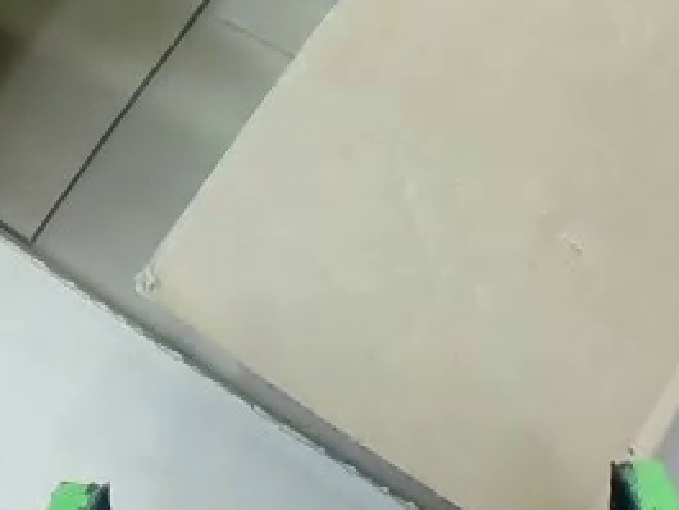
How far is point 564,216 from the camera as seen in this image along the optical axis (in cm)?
21.3

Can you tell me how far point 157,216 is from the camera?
1.151ft

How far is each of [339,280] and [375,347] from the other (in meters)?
0.017

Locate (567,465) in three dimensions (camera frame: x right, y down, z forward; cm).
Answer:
(5.3, 4.9, 20.7)

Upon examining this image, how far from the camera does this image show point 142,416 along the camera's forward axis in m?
0.232

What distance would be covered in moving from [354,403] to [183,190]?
173mm

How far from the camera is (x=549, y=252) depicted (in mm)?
212

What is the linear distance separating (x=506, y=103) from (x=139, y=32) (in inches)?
8.23

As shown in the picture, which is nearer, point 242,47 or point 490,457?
point 490,457

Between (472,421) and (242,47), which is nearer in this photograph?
(472,421)

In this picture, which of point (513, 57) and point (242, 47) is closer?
point (513, 57)

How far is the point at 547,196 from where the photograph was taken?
0.700ft

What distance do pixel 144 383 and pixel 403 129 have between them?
0.092 m

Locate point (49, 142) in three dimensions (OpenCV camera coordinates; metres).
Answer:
(-0.118, -0.046, 0.366)

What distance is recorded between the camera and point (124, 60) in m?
0.372

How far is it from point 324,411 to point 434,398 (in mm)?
25

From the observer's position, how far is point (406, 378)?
20.4 centimetres

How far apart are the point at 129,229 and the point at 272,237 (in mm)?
161

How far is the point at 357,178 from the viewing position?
209mm

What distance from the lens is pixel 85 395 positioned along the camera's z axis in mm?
235

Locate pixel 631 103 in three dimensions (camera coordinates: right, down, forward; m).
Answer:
(0.072, -0.037, 0.219)
